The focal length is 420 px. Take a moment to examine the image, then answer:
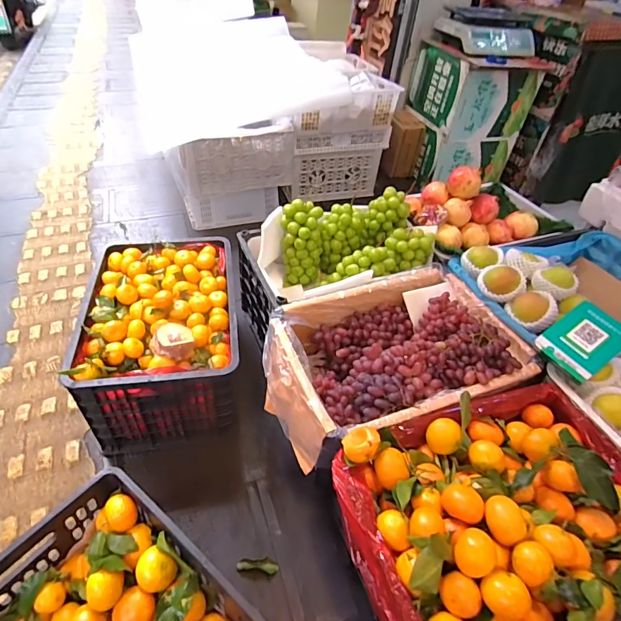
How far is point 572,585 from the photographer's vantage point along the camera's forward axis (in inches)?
22.23

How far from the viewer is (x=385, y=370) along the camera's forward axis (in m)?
0.874

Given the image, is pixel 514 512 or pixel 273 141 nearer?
pixel 514 512

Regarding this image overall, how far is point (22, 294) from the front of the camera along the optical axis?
50.04 inches

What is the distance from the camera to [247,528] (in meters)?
0.877

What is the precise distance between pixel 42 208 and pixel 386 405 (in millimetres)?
1571

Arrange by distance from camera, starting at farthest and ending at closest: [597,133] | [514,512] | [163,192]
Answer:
1. [597,133]
2. [163,192]
3. [514,512]

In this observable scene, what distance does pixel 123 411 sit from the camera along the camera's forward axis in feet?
2.873

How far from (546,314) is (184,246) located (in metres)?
0.885

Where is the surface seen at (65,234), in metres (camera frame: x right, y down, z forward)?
(-0.921, -0.290, 1.511)

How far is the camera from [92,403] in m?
0.828

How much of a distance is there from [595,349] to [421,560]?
0.537 metres

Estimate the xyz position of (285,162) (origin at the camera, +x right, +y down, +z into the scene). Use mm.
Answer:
(-100, -577, 1579)

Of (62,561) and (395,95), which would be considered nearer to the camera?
(62,561)

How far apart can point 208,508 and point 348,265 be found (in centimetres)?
63.6

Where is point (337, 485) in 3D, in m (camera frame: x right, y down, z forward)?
(0.041, 0.275, 0.691)

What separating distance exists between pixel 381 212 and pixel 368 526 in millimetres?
793

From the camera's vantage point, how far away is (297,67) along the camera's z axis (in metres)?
1.548

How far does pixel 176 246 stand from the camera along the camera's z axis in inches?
43.77

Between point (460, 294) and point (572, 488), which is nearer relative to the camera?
point (572, 488)

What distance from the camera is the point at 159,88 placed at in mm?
1590

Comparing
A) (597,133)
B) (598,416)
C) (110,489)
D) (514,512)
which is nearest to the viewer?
(514,512)

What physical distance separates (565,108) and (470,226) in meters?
1.111
